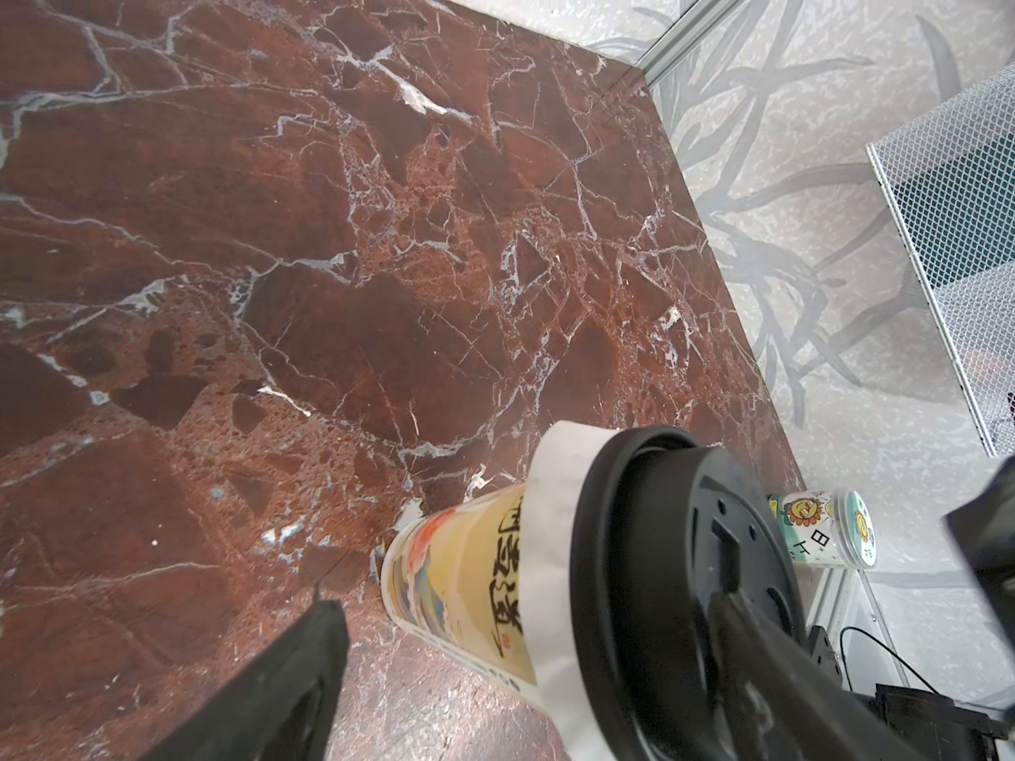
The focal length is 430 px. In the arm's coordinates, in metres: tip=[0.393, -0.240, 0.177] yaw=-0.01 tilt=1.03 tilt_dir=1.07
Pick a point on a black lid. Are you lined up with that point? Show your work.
Black lid: at (646, 593)
Spot straight below the gripper: (527, 620)
Gap right in the image ≈ 0.013 m
Gap up in the image ≈ 0.006 m
Image right, in the arm's axes = (cos(yaw), sin(yaw)) = (cos(-0.01), sin(-0.01)) = (1.000, -0.010)
Image up, in the arm's axes = (-sin(yaw), cos(yaw)) = (0.010, 1.000)
Move = gap right * image right + gap up * image up = 0.013 * (1.000, -0.010) + 0.006 * (0.010, 1.000) = (0.013, 0.006) m
Goal = tip + move = (0.393, -0.240) + (0.013, 0.006) = (0.406, -0.234) m
Distance to move = sqrt(0.013^2 + 0.006^2) = 0.014 m
Lined up (within 0.02 m)? 0.014 < 0.02, so yes
